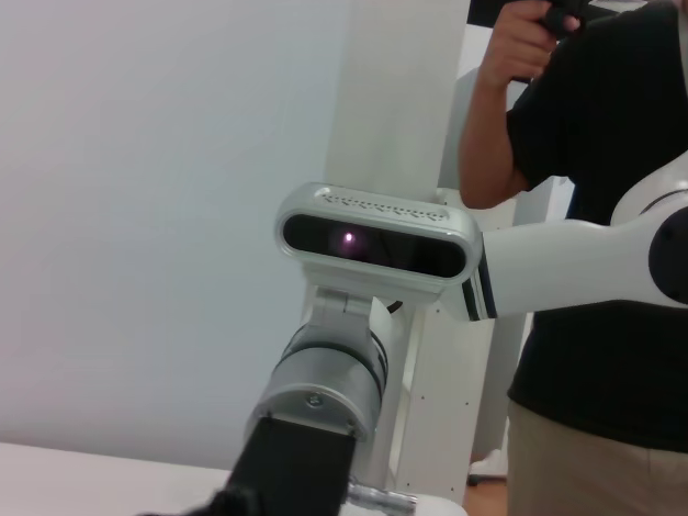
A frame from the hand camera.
Q1. Camera-to-point at (222, 131) range? A rough figure will do. Use a full sentence.
A1. Seen from the camera, the point at (222, 131) lies at a depth of 69 centimeters.

Q2. Given the point at (375, 100) and the point at (70, 104), return the one farther from the camera. Use a full sentence.
A2. Of the point at (375, 100) and the point at (70, 104), the more distant from the viewpoint is the point at (375, 100).

Q3. i need the depth for the point at (182, 459)
A rough figure will do. Use a full sentence.
A3. The z-distance from the camera to the point at (182, 459) is 74 centimeters.

Q4. How far does the point at (166, 489) lie from the point of view of this shot? A rough figure will do. Use a full sentence.
A4. From the lens, the point at (166, 489) is about 65 centimeters away.

Q5. How do the point at (358, 141) and the point at (227, 357) compare, which is closer to the camera? Use a full sentence.
A5. Out of the point at (358, 141) and the point at (227, 357), closest to the camera is the point at (227, 357).

